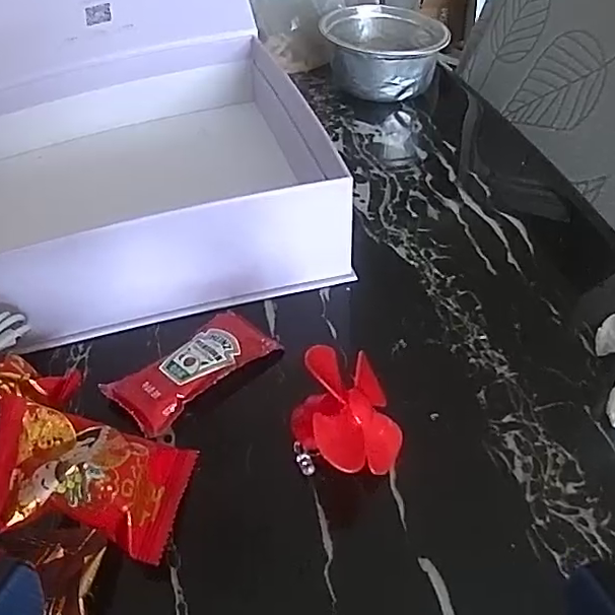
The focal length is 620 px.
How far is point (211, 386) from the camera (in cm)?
27.2
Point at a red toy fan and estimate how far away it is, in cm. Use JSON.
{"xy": [342, 425], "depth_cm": 22.3}
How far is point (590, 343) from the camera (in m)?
0.282
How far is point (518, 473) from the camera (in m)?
0.238
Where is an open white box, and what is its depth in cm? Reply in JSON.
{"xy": [144, 268], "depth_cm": 27.5}
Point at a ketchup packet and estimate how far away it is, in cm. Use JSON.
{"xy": [195, 369], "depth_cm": 26.7}
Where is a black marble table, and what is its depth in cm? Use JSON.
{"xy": [408, 593], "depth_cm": 20.8}
